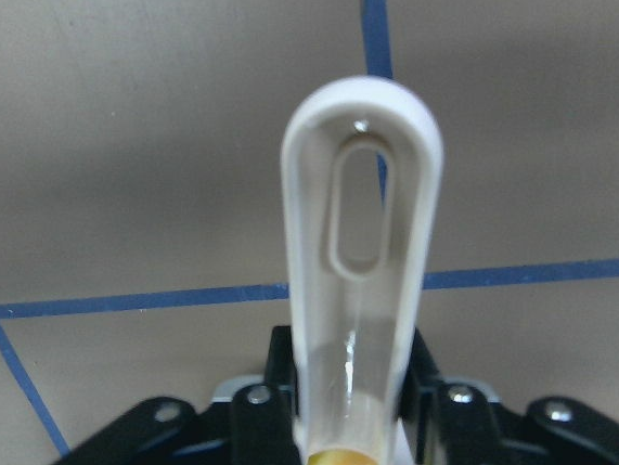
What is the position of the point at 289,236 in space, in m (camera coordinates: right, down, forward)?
(-0.005, 0.001, 0.125)

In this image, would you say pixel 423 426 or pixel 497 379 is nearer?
pixel 423 426

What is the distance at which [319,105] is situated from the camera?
11.4 cm

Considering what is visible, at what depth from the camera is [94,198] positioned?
0.260 metres

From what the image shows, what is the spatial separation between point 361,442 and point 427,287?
0.114m

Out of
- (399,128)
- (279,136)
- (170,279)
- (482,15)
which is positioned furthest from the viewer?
(170,279)

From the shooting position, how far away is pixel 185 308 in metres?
0.281

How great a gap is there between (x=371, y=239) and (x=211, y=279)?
89 mm

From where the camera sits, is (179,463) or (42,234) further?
(42,234)

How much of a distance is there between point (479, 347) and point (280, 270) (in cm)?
11.5

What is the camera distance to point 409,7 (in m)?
0.204

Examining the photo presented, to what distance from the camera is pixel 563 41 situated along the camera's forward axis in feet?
0.661

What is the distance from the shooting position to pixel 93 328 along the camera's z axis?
29.7 centimetres

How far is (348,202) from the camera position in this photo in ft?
0.798

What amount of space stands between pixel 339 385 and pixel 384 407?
0.055 ft

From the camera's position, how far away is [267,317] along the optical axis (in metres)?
0.278

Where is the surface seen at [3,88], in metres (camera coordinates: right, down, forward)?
(-0.148, -0.070, 0.242)

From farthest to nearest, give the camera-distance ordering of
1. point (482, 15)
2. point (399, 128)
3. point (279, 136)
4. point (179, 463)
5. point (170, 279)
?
point (170, 279) > point (279, 136) > point (482, 15) > point (399, 128) > point (179, 463)

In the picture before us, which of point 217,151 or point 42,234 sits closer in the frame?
point 217,151

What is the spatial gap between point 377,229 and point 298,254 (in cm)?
12.6

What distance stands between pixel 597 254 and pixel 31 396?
1.151 feet

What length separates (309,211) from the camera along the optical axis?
12.5 cm

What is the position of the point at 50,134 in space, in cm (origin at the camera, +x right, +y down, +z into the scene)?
(-12.9, -4.9, 24.9)
